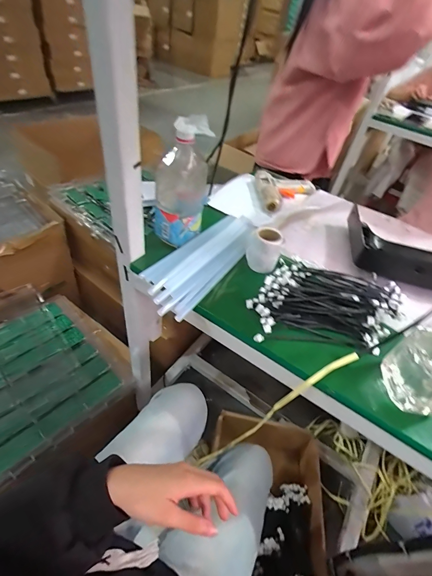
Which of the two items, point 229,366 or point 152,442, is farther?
point 229,366

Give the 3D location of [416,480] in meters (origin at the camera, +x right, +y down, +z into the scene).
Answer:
(0.675, 0.649, 1.019)

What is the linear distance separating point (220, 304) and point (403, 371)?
294 mm

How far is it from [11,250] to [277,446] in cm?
111.7

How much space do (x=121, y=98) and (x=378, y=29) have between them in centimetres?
68.1

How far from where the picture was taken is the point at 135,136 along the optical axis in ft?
1.45

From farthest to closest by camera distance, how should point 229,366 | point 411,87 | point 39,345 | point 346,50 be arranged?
point 411,87 → point 229,366 → point 39,345 → point 346,50

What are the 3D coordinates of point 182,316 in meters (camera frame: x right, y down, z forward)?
(-0.055, 0.048, 0.498)

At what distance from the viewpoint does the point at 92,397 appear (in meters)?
0.86

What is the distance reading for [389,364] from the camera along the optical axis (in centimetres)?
46.6

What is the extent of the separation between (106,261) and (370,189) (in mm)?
1901

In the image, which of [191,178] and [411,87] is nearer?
[191,178]

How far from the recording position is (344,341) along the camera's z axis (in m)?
0.50

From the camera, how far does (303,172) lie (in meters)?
1.11

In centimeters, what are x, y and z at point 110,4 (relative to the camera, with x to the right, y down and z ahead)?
(-10.9, -29.3, 31.3)

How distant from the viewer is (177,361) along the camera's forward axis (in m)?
1.21

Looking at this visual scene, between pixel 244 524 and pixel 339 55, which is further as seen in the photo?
pixel 339 55

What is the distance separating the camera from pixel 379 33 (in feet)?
2.29

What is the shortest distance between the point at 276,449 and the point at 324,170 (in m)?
0.99

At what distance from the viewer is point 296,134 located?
3.528 feet

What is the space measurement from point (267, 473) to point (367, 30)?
100.9 cm

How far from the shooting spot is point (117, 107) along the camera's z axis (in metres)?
0.39

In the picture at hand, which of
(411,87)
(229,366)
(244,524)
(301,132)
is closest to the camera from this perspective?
(244,524)
